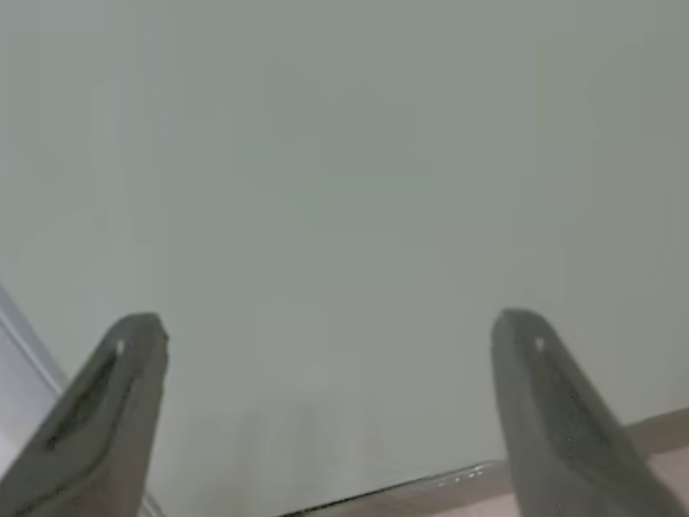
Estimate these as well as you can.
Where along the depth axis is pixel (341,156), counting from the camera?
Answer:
12.1 in
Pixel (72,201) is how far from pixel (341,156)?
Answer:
4.0 in
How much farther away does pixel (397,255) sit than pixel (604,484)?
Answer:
10.7 in
